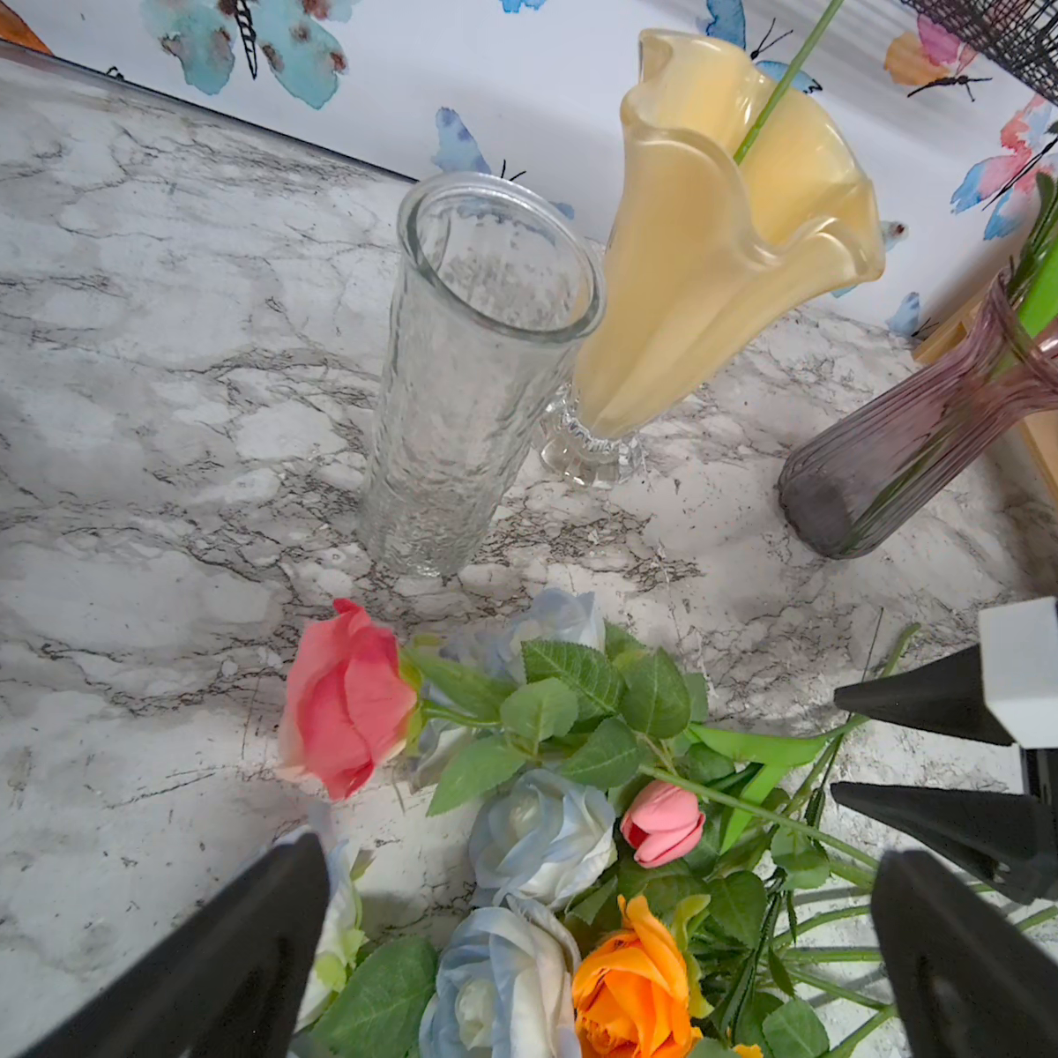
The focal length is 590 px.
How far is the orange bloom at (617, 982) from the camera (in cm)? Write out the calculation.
True size: about 4.5 cm
Edge pixels: (572, 988), (688, 973)
Apparent size = sqrt((688 - 572)^2 + (988 - 973)^2) = 117 px
Depth = focal length * true size / apparent size = 590 * 4.5 / 117 = 22.7 cm
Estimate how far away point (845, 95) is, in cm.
51.9
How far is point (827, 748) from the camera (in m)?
0.39
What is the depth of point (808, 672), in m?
0.45
